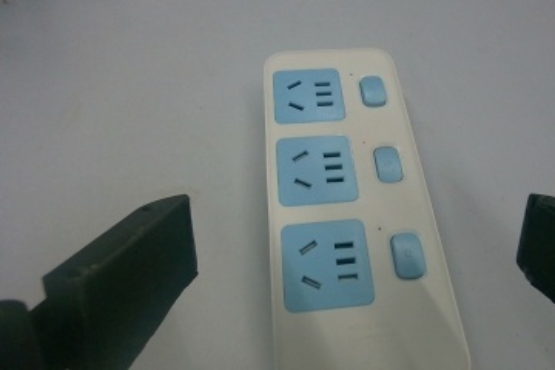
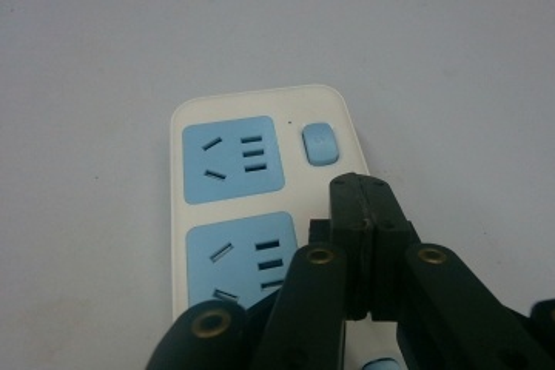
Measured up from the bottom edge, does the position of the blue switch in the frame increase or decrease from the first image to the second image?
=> increase
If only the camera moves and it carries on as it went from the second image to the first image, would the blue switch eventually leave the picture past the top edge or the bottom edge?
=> the bottom edge
